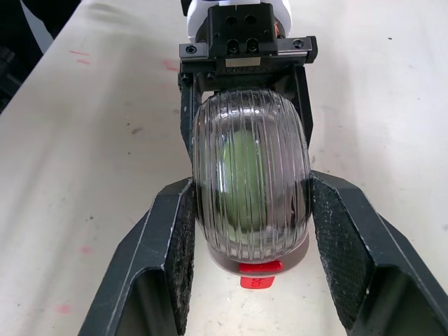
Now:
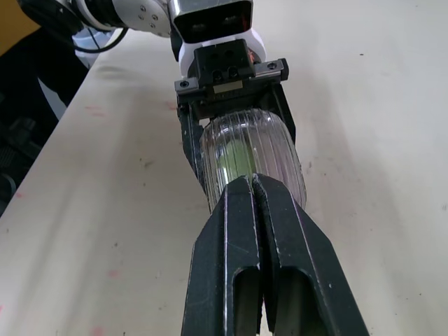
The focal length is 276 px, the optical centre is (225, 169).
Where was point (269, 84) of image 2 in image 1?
[290, 65]
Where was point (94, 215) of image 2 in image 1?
[70, 181]
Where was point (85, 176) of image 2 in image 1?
[63, 135]
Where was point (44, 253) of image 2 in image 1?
[10, 217]
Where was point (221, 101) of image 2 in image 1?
[229, 77]
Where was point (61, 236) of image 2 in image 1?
[31, 200]
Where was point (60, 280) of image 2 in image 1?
[26, 249]
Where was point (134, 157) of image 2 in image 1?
[121, 120]
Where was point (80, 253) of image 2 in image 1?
[51, 222]
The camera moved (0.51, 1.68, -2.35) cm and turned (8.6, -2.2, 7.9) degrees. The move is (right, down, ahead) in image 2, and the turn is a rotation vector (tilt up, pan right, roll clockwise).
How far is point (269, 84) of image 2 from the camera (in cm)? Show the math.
Same point in image 1: (290, 65)
Lens distortion: small
With the camera's turn undone = (290, 65) rotated by (-8.6, 2.2, -7.9) degrees = (286, 101)
Shift in x = 286 - 269 = 17 px
Pixels from centre = 286 - 225 = 61 px
Depth = (focal length × move right - pixels from centre × move ahead) / shift = (276 × 0.51 - 61 × (-2.35)) / 17 = (140.76 - (-143.35)) / 17 = 284.11 / 17 = 16.7 cm
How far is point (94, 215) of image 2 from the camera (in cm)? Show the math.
Same point in image 1: (70, 181)
Lens distortion: small
With the camera's turn undone = (70, 181) rotated by (-8.6, 2.2, -7.9) degrees = (86, 243)
Shift in y = 243 - 215 = 28 px
Pixels from centre = 243 - 169 = 74 px
Depth = (focal length × move down - pixels from centre × move ahead) / shift = (276 × 1.68 - 74 × (-2.35)) / 28 = (463.68 - (-173.9)) / 28 = 637.58 / 28 = 22.8 cm
